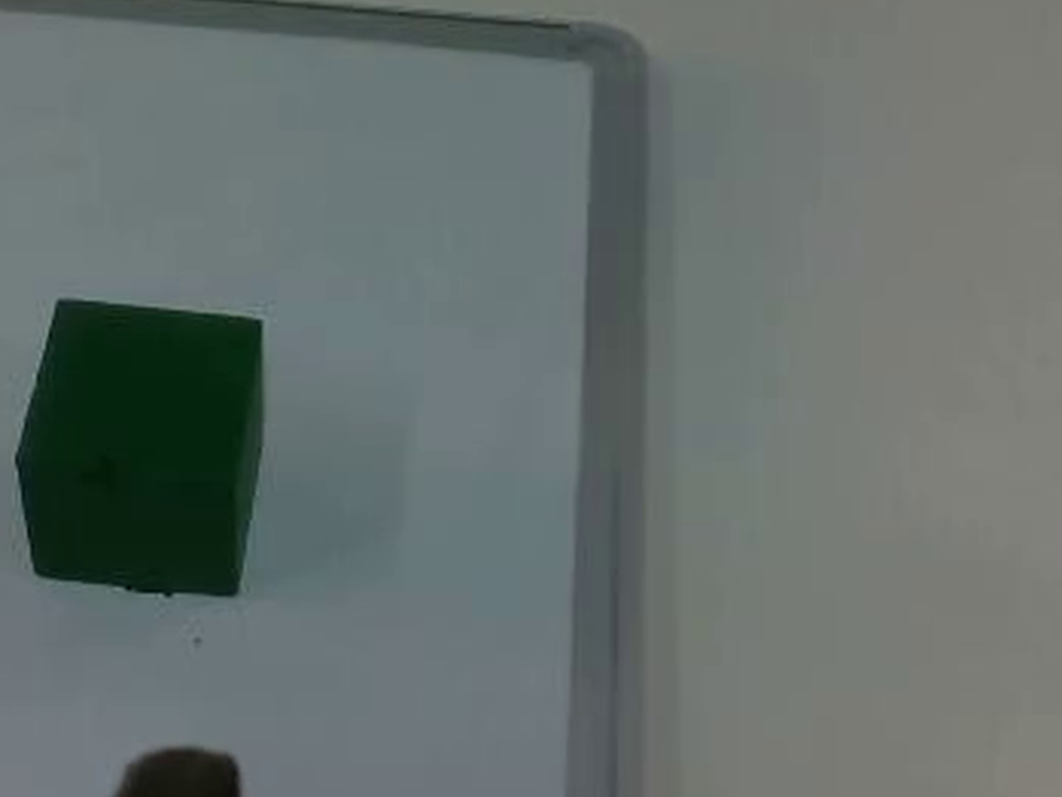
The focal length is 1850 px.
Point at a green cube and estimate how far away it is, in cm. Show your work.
Position in the image: (147, 415)
Endpoints: (124, 586), (153, 308)
Size in the image = √((153 − 124)² + (586 − 308)²) = 280 px
Actual size ≈ 6.7 cm
Distance = focal length × actual size ÷ size in the image = 1850 × 6.7 ÷ 280 = 44.3 cm
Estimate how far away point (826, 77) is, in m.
0.574
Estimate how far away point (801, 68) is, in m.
0.578
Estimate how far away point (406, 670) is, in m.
0.431
